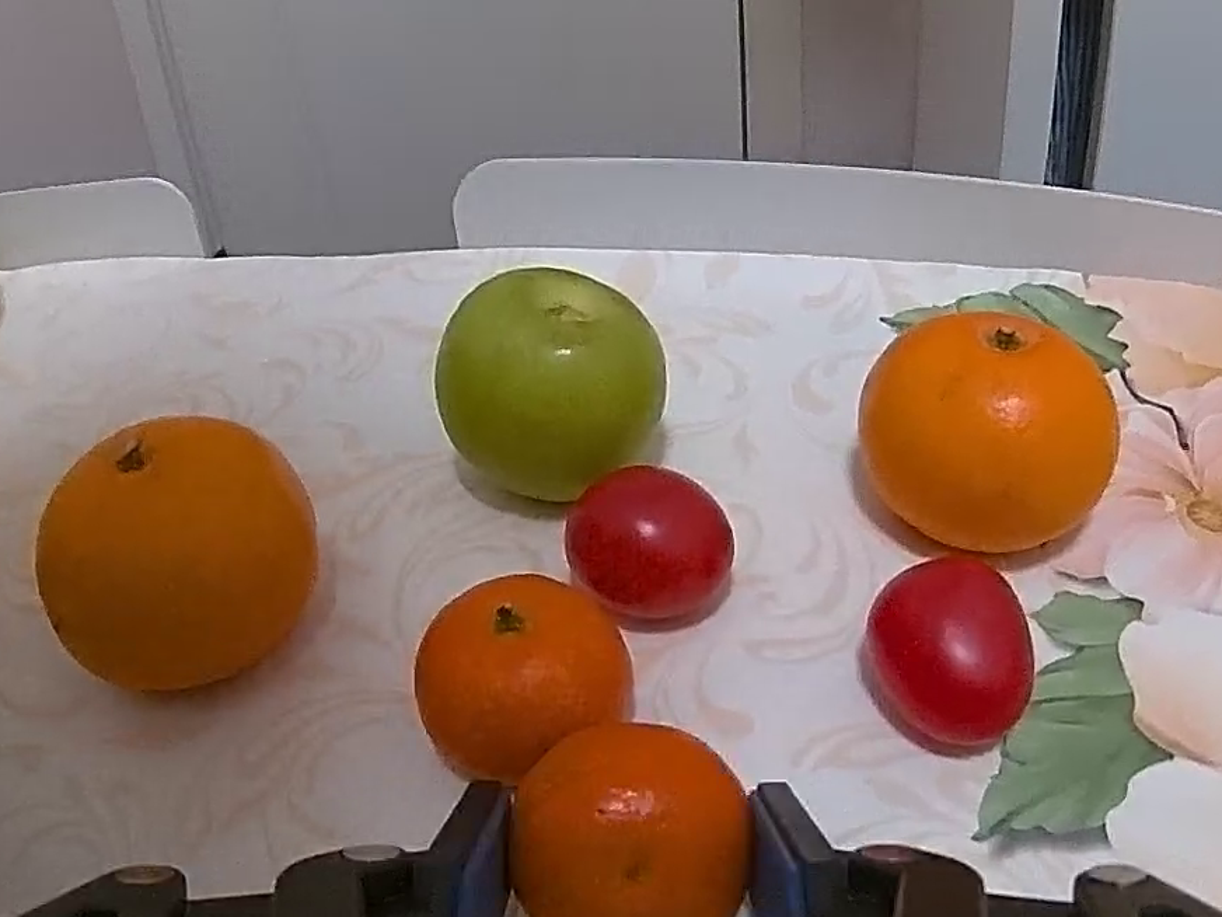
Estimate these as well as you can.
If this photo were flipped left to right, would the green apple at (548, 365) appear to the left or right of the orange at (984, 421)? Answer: right
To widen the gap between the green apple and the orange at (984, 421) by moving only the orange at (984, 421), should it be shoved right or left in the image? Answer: right
